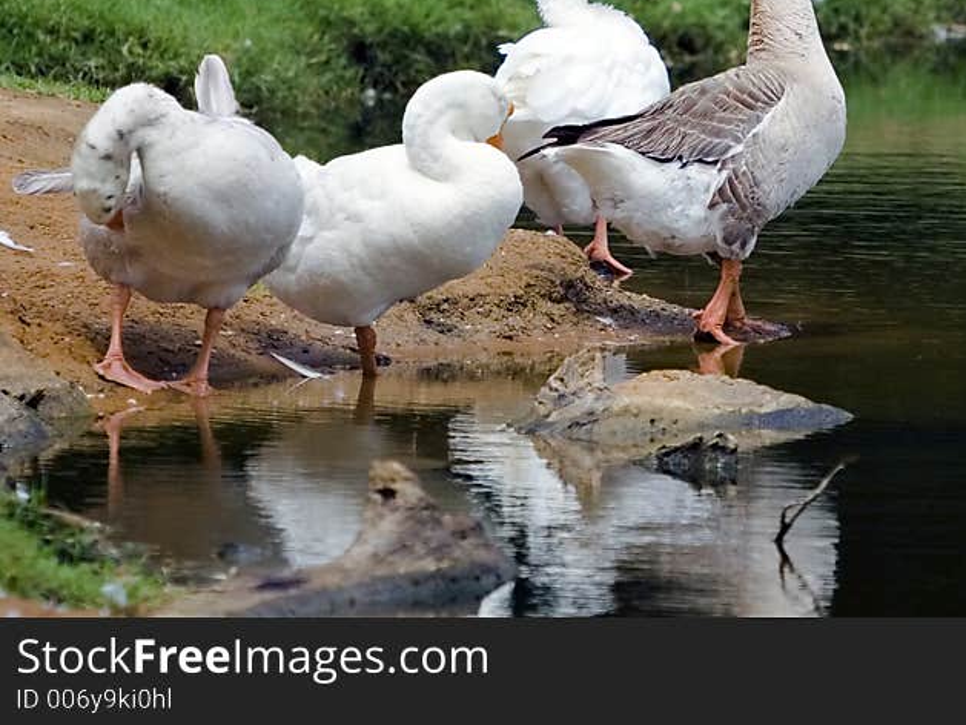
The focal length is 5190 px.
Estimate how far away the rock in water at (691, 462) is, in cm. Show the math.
Endpoints: (654, 465), (739, 457)
Actual size ≈ 26.9 cm
Size in pixels = sqrt((739 - 654)^2 + (465 - 457)^2) = 85 px
Distance from the camera = focal length * actual size / size in pixels = 5190 * 26.9 / 85 = 1642.5 cm
